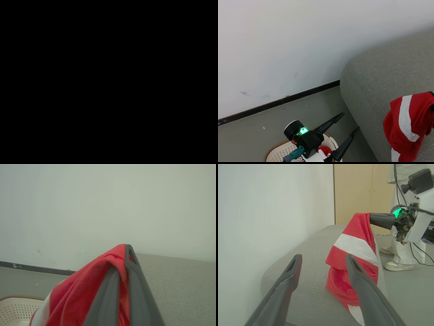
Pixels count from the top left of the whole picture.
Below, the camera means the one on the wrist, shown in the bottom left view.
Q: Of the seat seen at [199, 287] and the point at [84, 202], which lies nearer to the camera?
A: The seat seen at [199, 287] is nearer.
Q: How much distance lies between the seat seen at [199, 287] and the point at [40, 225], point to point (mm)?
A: Straight line: 780 millimetres.
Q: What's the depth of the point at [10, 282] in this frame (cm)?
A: The point at [10, 282] sits about 71.6 centimetres away.
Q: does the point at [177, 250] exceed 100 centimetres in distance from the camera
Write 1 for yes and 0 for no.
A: 0
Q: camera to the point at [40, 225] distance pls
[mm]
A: 655 millimetres.
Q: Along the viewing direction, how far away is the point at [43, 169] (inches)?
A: Roughly 20.5 inches.
